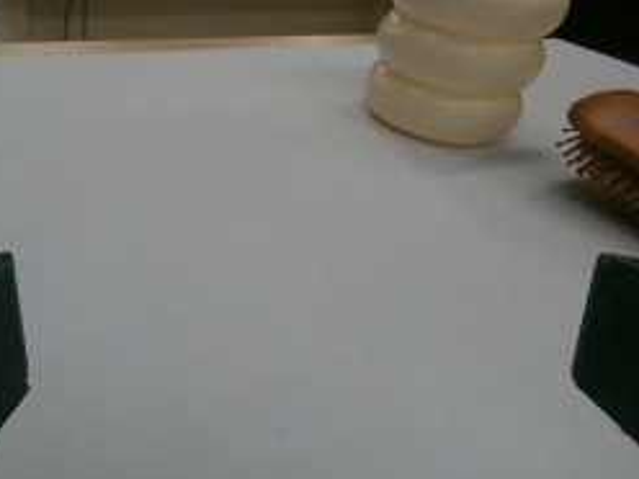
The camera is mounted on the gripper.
(1) Need the farther of the spot at pixel (251,142) and the spot at pixel (63,390) from the camera.
a) the spot at pixel (63,390)
b) the spot at pixel (251,142)
Solution: b
(2) The spot at pixel (331,137) to the spot at pixel (191,413), how far?
a) 57 mm
b) 115 mm
c) 232 mm
d) 28 mm
Solution: c
(3) How big is the depth gap between the spot at pixel (331,137) and the spot at pixel (410,449)?
a) 93 mm
b) 189 mm
Solution: b
(4) Could you tell me how far apart the spot at pixel (63,390) and the spot at pixel (251,142) really are?
a) 203 mm
b) 106 mm
c) 55 mm
Solution: a
(5) When you look at this photo, can you tell me which of the two, the spot at pixel (191,413) or the spot at pixel (629,405), is positioned farther away from the camera that took it?
a) the spot at pixel (191,413)
b) the spot at pixel (629,405)
Solution: a
(6) Please compute the straight-line distance between the spot at pixel (629,405) and the spot at pixel (410,449).
a) 53 mm
b) 96 mm
c) 174 mm
d) 316 mm
Solution: b
(7) Find the distance between the spot at pixel (429,305) and the camera.
a) 107 mm
b) 232 mm
Solution: b
